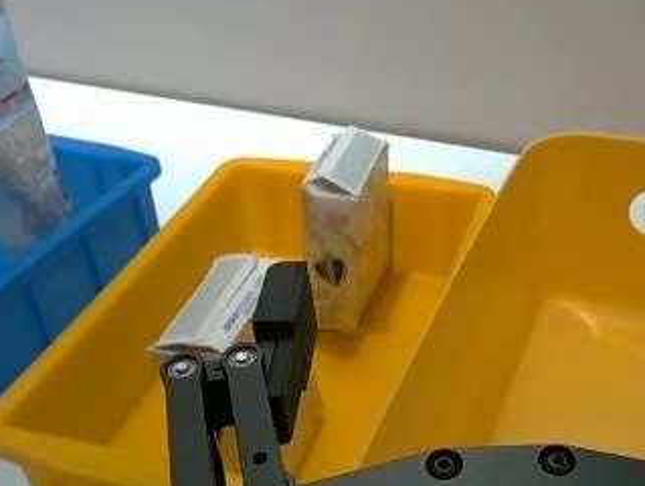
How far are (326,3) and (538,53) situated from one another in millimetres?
183

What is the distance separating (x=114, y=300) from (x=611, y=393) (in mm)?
270

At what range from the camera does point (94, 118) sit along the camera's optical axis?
30.63 inches

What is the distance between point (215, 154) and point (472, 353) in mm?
379

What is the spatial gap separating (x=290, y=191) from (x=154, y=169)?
0.293ft

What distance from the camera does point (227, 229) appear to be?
521 millimetres

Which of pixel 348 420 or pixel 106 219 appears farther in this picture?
pixel 106 219

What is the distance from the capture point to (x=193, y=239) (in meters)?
0.488

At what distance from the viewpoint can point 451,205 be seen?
19.23 inches

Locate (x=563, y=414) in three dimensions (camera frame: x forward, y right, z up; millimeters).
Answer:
(420, 129, -93)

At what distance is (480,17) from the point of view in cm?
60.6

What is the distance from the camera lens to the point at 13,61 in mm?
506

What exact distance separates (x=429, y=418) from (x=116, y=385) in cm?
17.2

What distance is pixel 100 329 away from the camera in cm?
41.8

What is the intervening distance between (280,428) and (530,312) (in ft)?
1.106

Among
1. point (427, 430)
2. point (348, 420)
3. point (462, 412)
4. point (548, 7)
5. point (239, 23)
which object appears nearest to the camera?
point (427, 430)

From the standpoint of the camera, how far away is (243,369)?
16.0 cm

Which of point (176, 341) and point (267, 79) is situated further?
point (267, 79)

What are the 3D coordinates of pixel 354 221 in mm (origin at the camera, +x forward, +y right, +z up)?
(432, 18, 12)

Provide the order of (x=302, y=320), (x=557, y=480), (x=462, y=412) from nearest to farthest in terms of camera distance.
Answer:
1. (x=557, y=480)
2. (x=302, y=320)
3. (x=462, y=412)

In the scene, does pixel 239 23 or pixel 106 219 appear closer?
pixel 106 219

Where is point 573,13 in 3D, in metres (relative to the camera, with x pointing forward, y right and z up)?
(0.570, 0.187, 0.172)

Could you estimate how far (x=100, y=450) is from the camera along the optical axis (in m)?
0.345
